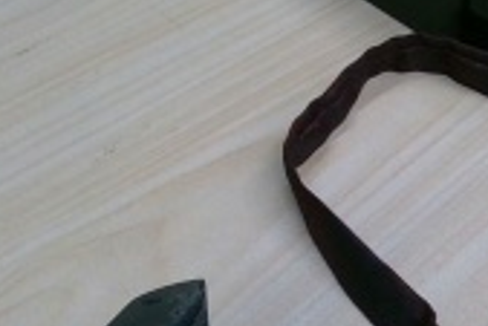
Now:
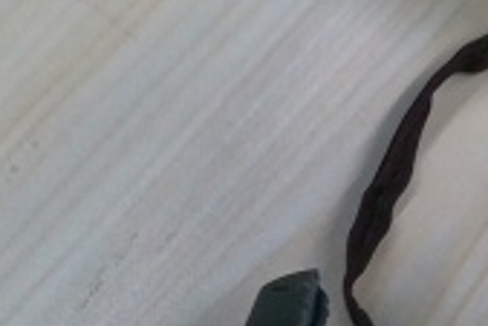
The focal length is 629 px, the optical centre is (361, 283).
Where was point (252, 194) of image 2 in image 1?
[235, 115]
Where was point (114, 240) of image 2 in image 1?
[131, 127]
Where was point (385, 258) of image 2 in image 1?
[320, 161]
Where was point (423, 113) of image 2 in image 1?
[362, 85]
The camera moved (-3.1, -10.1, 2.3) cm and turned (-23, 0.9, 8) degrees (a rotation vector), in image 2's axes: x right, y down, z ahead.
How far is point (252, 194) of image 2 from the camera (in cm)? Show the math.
In image 1: (235, 115)
Lens distortion: small
Corrected for the turn = (235, 115) rotated by (23, -0.9, -8) degrees = (149, -181)
Disparity in y = -181 - 194 = -375 px
Pixels from centre = -181 - 283 = -464 px
Depth = (focal length * move down - pixels from centre * move ahead) / disparity = (629 * (-10.1) - (-464) * 2.3) / (-375) = (-6352.9 - (-1067.2)) / (-375) = -5285.7 / (-375) = 14.1 cm
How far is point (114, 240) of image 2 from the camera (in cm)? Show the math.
In image 1: (131, 127)
Lens distortion: small
Corrected for the turn = (131, 127) rotated by (23, -0.9, -8) degrees = (29, -145)
Disparity in y = -145 - 240 = -385 px
Pixels from centre = -145 - 283 = -428 px
Depth = (focal length * move down - pixels from centre * move ahead) / disparity = (629 * (-10.1) - (-428) * 2.3) / (-385) = (-6352.9 - (-984.4)) / (-385) = -5368.5 / (-385) = 13.9 cm
